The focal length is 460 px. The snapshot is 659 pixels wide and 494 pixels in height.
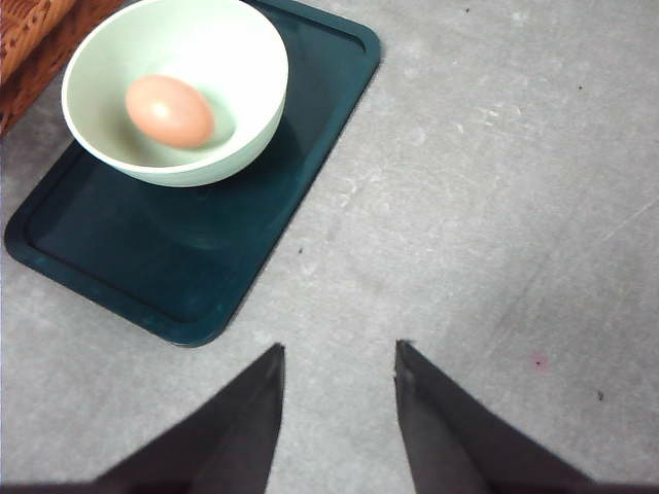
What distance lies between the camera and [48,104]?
348 millimetres

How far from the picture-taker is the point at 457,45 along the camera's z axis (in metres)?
0.36

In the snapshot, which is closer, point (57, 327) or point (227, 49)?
point (57, 327)

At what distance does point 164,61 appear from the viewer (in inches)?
12.73

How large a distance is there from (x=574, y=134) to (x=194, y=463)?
0.34 metres

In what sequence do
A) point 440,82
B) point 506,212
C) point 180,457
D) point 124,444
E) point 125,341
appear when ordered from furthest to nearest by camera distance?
point 440,82, point 506,212, point 125,341, point 124,444, point 180,457

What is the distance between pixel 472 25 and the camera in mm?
367

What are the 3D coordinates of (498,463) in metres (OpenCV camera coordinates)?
(0.024, 0.033, 0.071)

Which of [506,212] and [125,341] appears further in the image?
[506,212]

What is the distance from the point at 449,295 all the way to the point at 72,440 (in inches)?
9.22

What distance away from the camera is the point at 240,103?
0.33 metres

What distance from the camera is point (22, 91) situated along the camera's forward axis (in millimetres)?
328

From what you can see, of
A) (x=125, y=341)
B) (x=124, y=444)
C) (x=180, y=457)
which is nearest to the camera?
(x=180, y=457)

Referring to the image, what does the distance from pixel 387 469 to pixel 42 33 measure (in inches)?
13.24

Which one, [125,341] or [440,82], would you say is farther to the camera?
[440,82]

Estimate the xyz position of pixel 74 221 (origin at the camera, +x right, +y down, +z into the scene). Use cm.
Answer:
(-17.4, -1.6, 30.9)

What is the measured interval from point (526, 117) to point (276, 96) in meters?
0.18

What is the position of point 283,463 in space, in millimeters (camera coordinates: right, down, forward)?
(-30, 120, 258)

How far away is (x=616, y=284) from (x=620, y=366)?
5.0cm

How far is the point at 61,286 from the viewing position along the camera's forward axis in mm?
296

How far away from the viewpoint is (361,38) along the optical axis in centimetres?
35.4

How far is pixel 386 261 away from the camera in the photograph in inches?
11.76

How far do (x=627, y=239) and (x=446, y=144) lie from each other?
0.13 meters
